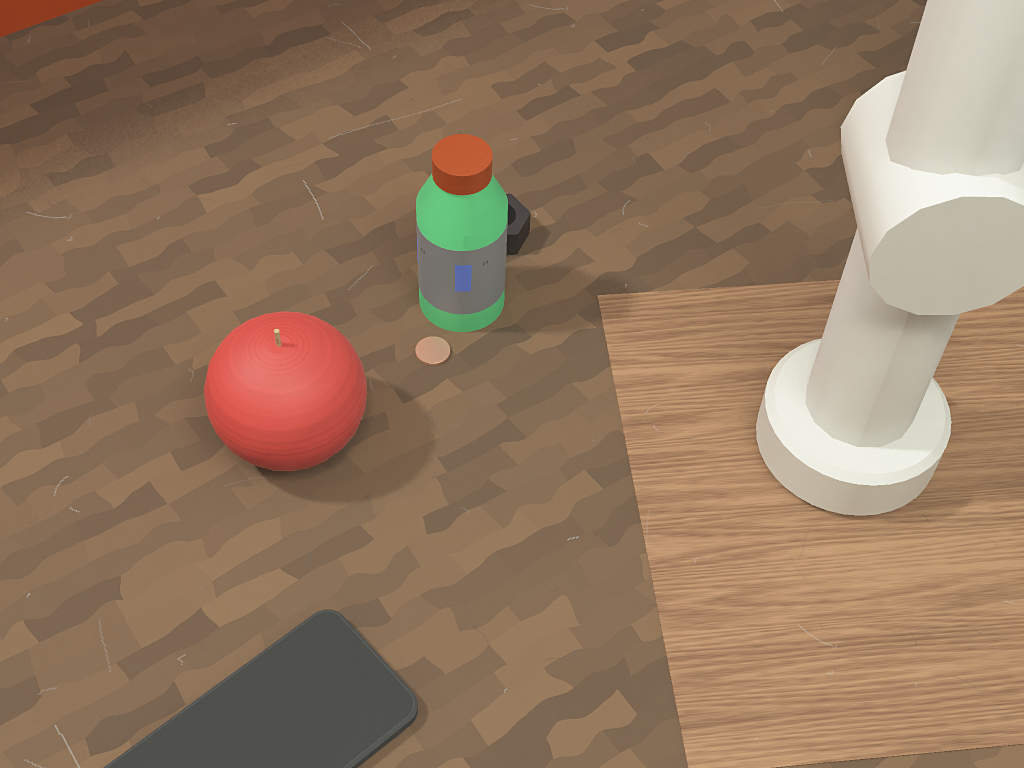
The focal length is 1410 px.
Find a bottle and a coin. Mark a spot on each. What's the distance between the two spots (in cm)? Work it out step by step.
Bottle: pixel (461, 236), depth ≈ 70.5 cm
Coin: pixel (432, 350), depth ≈ 75.3 cm
Offset in the image plane ≈ 5.9 cm
Depth offset = 75.3 − 70.5 = 4.8 cm
Straight-line distance = √(offset in the image plane² + depth offset²) = √(5.9² + 4.8²) = 7.6 cm
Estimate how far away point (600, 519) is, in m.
0.694
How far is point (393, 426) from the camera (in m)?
0.725
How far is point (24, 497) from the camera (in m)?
0.692
